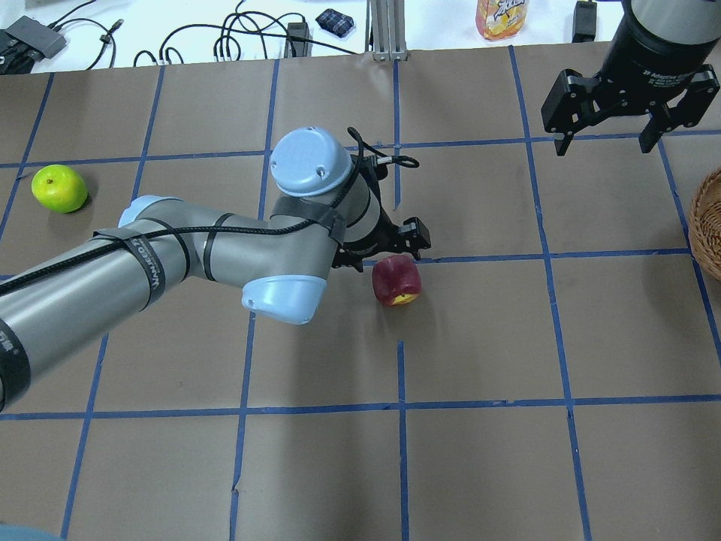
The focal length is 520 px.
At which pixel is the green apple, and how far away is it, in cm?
(58, 188), 90.5 cm
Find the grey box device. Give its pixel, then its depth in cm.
(17, 49), 122.9 cm
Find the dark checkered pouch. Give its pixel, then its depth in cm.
(340, 25), 120.4 cm
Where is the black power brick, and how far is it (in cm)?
(297, 29), 121.2 cm
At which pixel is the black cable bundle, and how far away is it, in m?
(253, 27), 1.226 m
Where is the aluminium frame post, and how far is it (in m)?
(384, 19), 0.978 m
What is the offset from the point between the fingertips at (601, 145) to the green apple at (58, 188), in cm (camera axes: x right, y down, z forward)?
-80.0, -0.6, 33.6
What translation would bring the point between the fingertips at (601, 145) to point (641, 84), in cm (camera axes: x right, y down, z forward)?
-2.0, -1.9, -13.2
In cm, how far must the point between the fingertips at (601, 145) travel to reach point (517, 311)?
33.6
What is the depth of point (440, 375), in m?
0.799
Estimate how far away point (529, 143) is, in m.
0.963
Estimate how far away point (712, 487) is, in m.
0.719
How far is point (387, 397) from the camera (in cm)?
79.3
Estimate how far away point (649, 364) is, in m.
0.792
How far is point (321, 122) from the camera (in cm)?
101.8
